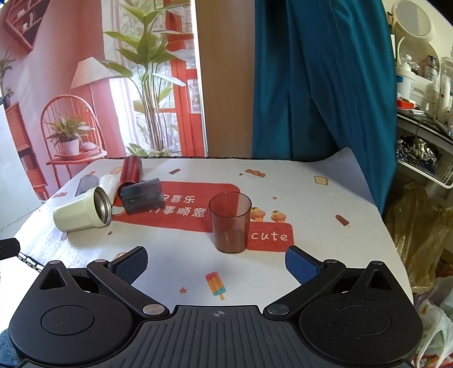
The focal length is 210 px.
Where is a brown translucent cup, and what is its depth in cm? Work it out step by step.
Position in the image: (230, 207)
Opposite edges: (230, 191), (230, 252)
Span in the image = 252 - 191 = 61 px
Real span ≈ 10.7 cm
Depth = focal length * real span / span in the image = 210 * 10.7 / 61 = 36.8 cm
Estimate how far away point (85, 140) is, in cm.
87.8
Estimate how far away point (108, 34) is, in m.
0.584
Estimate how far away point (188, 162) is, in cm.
67.7
